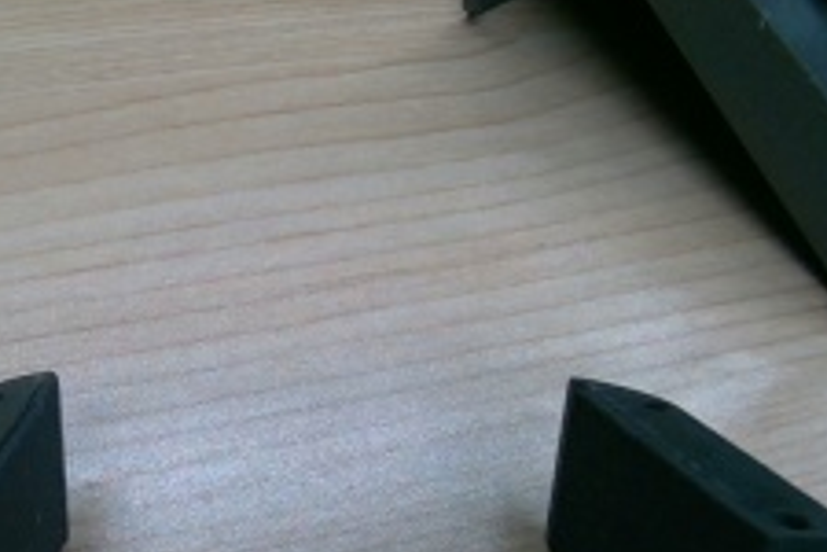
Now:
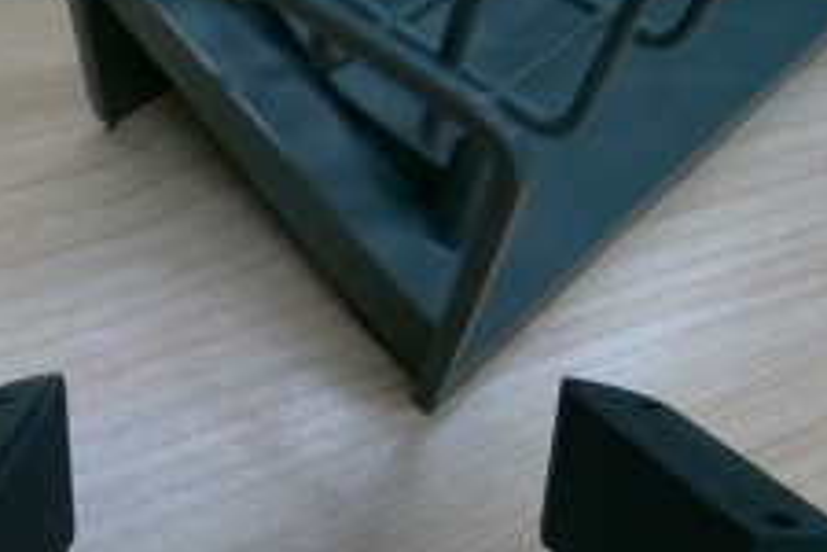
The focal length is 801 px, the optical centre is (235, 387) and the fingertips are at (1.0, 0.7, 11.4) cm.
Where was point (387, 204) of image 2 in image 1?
out of view
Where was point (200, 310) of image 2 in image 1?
[589, 206]
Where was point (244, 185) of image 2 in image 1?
[635, 85]
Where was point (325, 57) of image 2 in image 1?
out of view
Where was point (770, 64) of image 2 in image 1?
out of view
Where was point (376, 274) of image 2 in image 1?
out of view
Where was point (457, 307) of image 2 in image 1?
out of view
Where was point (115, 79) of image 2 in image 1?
out of view
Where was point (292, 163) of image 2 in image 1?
[773, 30]
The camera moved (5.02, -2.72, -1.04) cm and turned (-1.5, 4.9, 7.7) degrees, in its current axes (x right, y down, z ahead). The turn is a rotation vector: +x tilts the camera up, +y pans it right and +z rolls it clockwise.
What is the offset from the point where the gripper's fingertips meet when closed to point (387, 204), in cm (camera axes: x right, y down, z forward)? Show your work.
In image 1: out of view, so can't triangulate
Depth by eye ≈ 13.2 cm
Right of the camera = (x − centre x) × depth / focal length = (387 − 235) × 13.2 / 801 = 2.5 cm
Down from the camera = (y − centre y) × depth / focal length = (204 − 387) × 13.2 / 801 = -3.0 cm
From the fingertips = (right, down, depth) − fingertips = (2.5, -3.0, 13.2) − (1.0, 0.7, 11.4) = (1.5, -3.7, 1.8) cm
Between the fingers? no
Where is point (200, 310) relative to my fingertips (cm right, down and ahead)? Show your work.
In image 1: (589, 206)
Lens distortion: small
With the camera's turn undone = (589, 206) rotated by (1.5, -4.9, -7.7) degrees = (484, 150)
Shift in x = 484 − 200 = 284 px
Pixels from centre = 484 − 235 = 249 px
Depth = (focal length × move right − pixels from centre × move ahead) / shift = (801 × 5.02 − 249 × (-1.04)) / 284 = (4021.02 − (-258.96)) / 284 = 4279.98 / 284 = 15.1 cm
Right of the camera = (x − centre x) × depth / focal length = (200 − 235) × 15.1 / 801 = -0.7 cm
Down from the camera = (y − centre y) × depth / focal length = (310 − 387) × 15.1 / 801 = -1.5 cm
From the fingertips = (right, down, depth) − fingertips = (-0.7, -1.5, 15.1) − (1.0, 0.7, 11.4) = (-1.7, -2.2, 3.7) cm
Between the fingers? no
